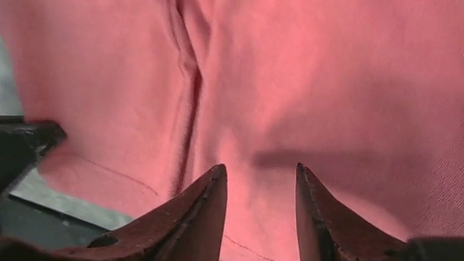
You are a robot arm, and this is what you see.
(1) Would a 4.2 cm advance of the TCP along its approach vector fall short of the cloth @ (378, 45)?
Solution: nope
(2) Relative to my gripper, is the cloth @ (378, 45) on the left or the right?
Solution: right
